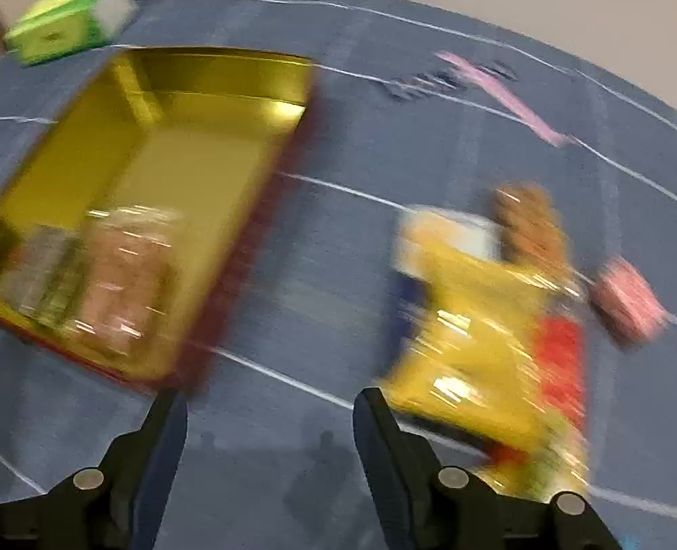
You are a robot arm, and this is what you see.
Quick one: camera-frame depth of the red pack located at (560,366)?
197 mm
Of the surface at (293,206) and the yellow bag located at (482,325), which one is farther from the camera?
the surface at (293,206)
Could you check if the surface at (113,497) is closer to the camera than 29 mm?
no
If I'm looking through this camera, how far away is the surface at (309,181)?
270 mm
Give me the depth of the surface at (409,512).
72 mm
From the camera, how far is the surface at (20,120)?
318 mm
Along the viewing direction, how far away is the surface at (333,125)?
297 mm
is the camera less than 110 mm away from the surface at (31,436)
no
